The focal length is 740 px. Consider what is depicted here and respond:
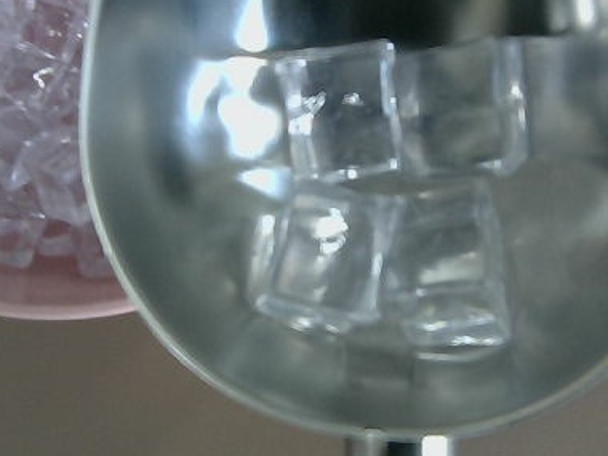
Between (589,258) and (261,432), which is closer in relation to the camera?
(589,258)

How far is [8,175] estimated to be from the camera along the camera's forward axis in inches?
9.52

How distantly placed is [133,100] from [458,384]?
0.075 meters

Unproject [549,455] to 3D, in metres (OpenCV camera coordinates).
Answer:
(0.092, 0.086, 0.275)

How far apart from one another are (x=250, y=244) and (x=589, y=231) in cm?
6.1

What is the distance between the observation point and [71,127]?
0.801 ft

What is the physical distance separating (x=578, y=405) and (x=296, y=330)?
0.622 feet

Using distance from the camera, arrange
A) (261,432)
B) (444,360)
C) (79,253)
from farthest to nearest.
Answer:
(261,432), (79,253), (444,360)

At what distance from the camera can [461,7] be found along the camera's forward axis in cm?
14.6

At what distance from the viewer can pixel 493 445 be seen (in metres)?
0.277

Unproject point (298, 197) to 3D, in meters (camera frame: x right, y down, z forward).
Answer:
(-0.001, -0.006, 0.139)

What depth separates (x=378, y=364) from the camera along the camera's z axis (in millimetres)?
121

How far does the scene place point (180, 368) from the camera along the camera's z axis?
0.958 feet

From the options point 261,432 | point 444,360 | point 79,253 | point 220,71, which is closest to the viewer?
point 444,360

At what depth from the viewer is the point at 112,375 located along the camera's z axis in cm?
29.4

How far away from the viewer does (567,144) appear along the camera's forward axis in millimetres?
140

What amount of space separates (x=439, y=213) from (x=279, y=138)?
0.034 meters

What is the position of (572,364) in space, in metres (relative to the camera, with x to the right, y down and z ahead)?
(0.043, 0.022, 0.118)

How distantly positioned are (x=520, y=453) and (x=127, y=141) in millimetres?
209

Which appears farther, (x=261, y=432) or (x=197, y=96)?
(x=261, y=432)

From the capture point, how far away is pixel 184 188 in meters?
0.135

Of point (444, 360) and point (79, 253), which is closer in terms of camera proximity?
point (444, 360)

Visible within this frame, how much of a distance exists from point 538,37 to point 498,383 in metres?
0.070
